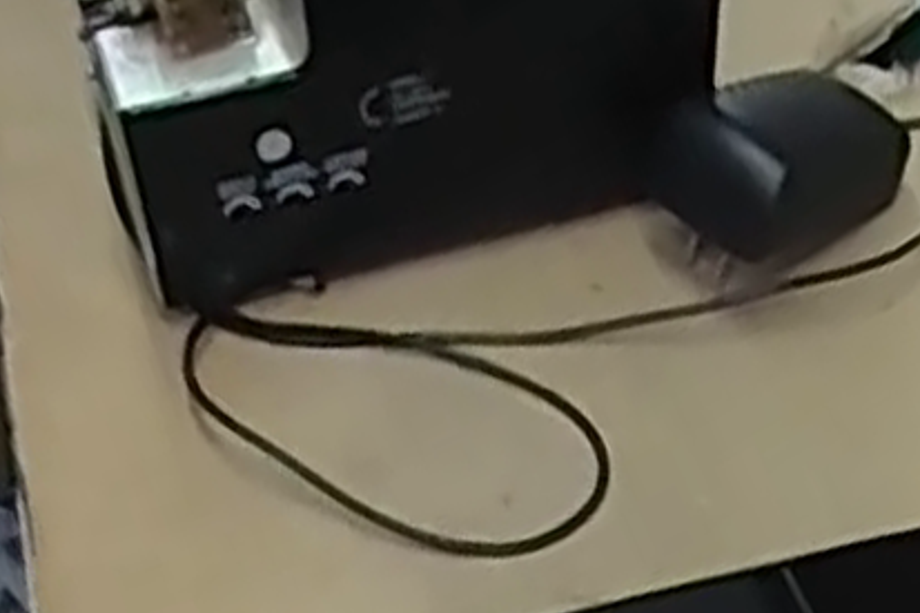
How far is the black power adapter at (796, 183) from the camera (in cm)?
54.9
